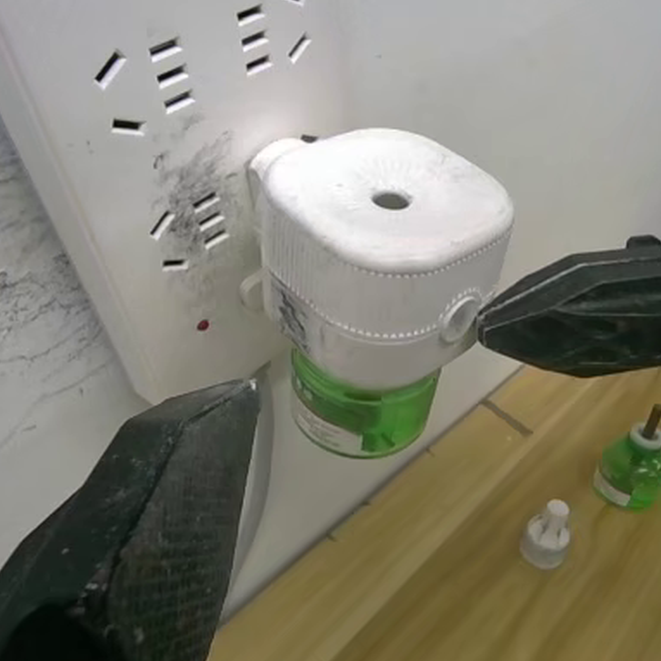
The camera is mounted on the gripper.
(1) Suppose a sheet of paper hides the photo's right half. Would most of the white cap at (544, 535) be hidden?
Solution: Yes.
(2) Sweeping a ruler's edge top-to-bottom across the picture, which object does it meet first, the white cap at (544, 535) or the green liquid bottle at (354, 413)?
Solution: The green liquid bottle.
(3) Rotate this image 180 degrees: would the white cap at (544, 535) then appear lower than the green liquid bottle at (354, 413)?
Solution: No.
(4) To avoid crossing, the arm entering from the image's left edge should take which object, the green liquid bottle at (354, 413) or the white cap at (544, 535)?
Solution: The green liquid bottle.
